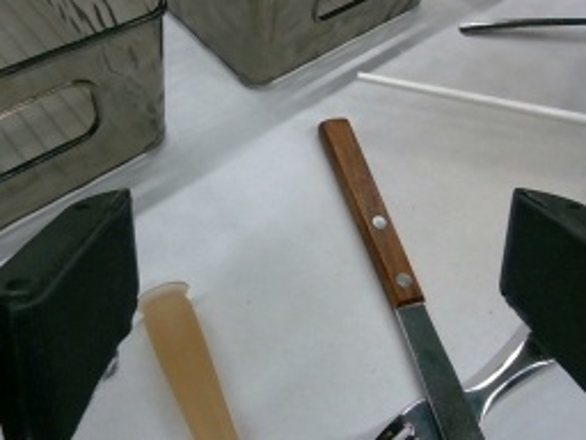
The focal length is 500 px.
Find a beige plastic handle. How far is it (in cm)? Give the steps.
Location: (186, 358)
Endpoints: (167, 381), (215, 365)
Apparent size = sqrt((215 - 167)**2 + (381 - 365)**2) = 51 px
Actual size ~ 1.7 cm
Distance = focal length * actual size / apparent size = 500 * 1.7 / 51 = 16.7 cm
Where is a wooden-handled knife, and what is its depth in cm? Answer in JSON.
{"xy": [381, 239], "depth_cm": 21.3}
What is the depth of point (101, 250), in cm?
8.1
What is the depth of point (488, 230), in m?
0.235
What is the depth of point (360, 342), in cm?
19.5
